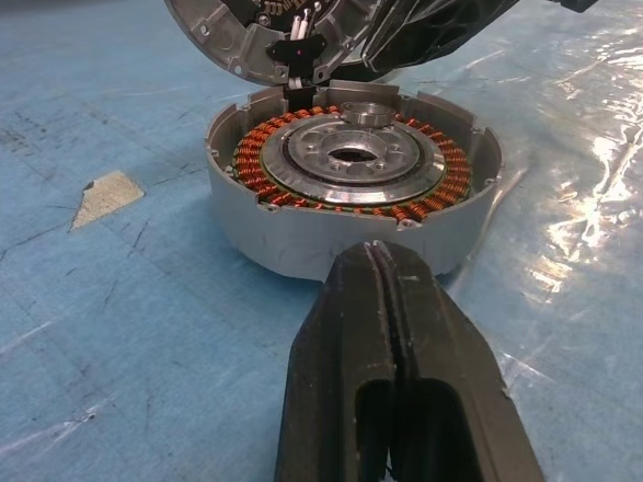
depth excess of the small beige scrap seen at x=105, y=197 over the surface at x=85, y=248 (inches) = 0.9
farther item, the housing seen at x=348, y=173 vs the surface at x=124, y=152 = surface at x=124, y=152
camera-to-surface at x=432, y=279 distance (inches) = 3.1
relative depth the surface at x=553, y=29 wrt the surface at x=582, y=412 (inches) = 10.3
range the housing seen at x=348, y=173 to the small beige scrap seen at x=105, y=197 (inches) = 3.8
